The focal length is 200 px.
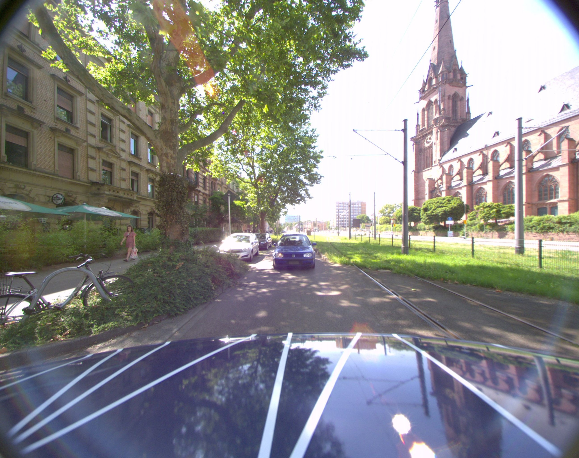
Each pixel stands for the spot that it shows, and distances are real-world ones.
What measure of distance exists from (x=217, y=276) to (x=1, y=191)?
1469 cm

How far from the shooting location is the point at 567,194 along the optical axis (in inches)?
1263

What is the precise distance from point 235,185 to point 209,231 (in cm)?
3614

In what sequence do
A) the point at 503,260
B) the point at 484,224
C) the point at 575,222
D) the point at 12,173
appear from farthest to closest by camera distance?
1. the point at 484,224
2. the point at 575,222
3. the point at 12,173
4. the point at 503,260

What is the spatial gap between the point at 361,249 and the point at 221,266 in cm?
1190

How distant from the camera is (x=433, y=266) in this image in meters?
7.43

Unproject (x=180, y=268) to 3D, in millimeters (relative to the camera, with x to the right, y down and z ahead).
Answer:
(-2858, 965, 5265)

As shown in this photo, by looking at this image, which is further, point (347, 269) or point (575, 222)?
point (575, 222)

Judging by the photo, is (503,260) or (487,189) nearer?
(503,260)

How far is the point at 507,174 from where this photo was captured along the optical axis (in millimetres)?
41070

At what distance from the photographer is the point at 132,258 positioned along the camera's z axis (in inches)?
397

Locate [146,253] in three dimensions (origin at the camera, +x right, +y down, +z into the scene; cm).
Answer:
(-935, 141, 1321)

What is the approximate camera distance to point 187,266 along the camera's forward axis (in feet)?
18.6

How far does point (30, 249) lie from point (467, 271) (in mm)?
15826

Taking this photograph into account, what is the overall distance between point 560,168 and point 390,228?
32.9m

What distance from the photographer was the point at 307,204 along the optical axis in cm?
2535

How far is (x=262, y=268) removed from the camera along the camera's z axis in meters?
9.29

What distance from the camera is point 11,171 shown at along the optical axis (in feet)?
36.2

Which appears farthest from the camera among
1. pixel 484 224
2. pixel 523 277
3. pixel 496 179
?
pixel 496 179

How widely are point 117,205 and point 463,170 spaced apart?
231 feet

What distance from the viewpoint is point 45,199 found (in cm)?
1267

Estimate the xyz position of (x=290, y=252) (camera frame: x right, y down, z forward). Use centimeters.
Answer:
(1, 85, 815)

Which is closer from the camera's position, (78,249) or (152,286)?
(152,286)
